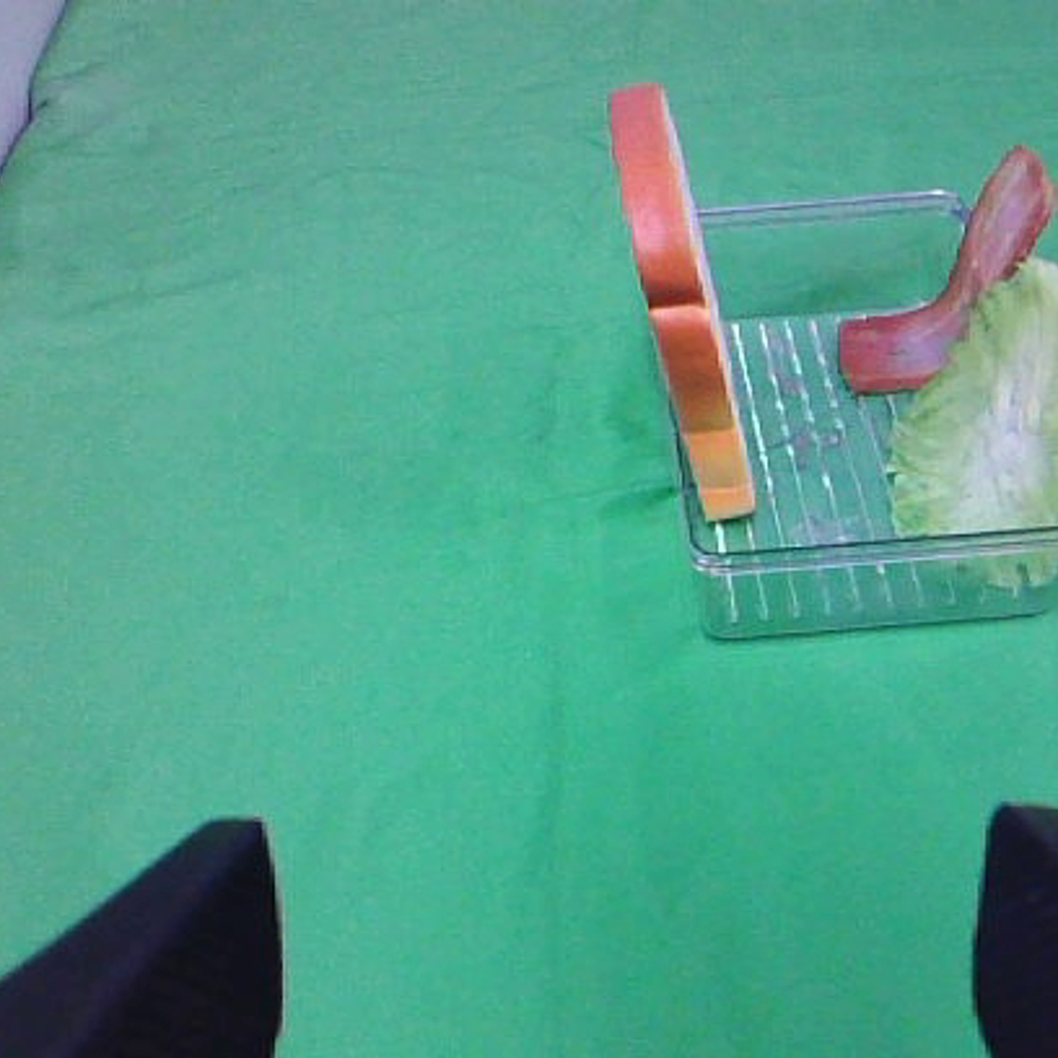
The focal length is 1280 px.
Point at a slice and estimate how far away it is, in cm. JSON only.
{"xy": [659, 206], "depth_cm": 35.3}
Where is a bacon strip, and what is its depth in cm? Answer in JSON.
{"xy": [890, 351], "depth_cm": 53.1}
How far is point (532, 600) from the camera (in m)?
0.458
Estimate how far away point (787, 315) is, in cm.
55.6
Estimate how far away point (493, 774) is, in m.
0.412
